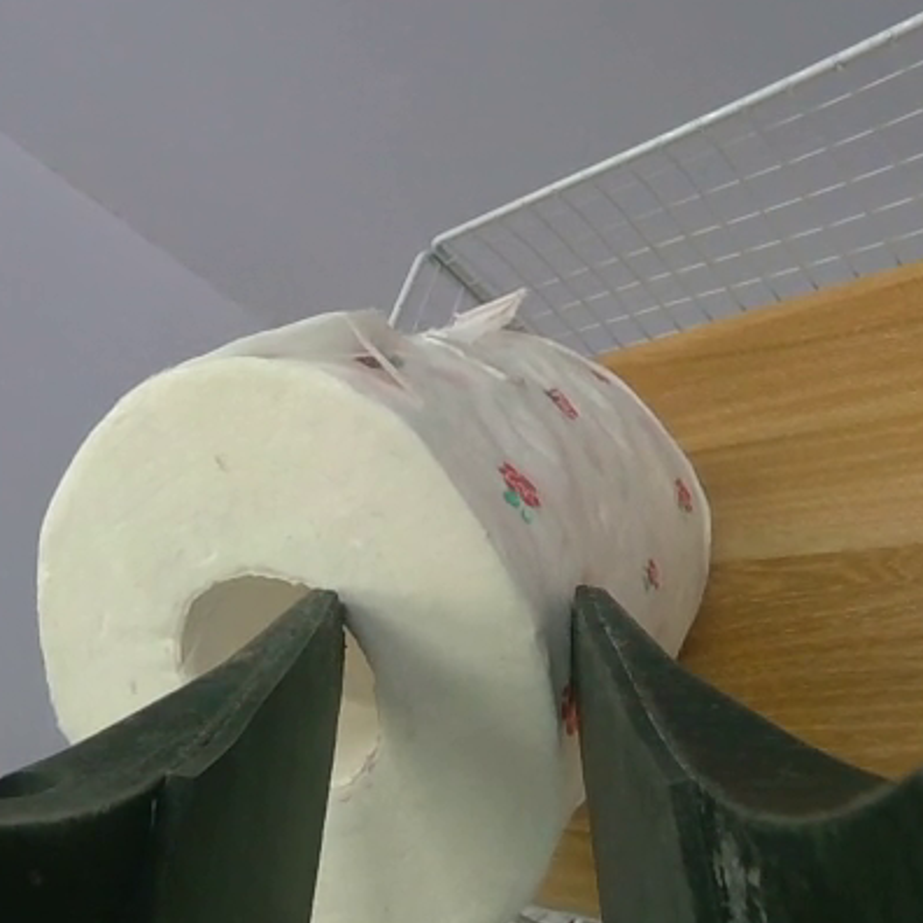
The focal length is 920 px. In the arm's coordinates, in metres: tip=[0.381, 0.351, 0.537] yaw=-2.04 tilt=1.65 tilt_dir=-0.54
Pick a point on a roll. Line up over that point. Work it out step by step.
Roll: pixel (464, 474)
Going straight down, the gripper lands at: (455, 613)
Error right in the image ≈ 0.017 m
Error up in the image ≈ 0.007 m
Image right, in the arm's axes = (cos(yaw), sin(yaw)) = (cos(-2.04), sin(-2.04)) = (-0.452, -0.892)
Image up, in the arm's axes = (-sin(yaw), cos(yaw)) = (0.892, -0.452)
Move = error right · image right + error up · image up = 0.017 · (-0.452, -0.892) + 0.007 · (0.892, -0.452) = (-0.001, -0.018) m
New position = tip + move = (0.381, 0.351) + (-0.001, -0.018) = (0.380, 0.333) m
Length of the move = √((-0.001)² + (-0.018)²) = 0.018 m
Lined up already (within 0.02 m)? 0.018 < 0.02, so yes
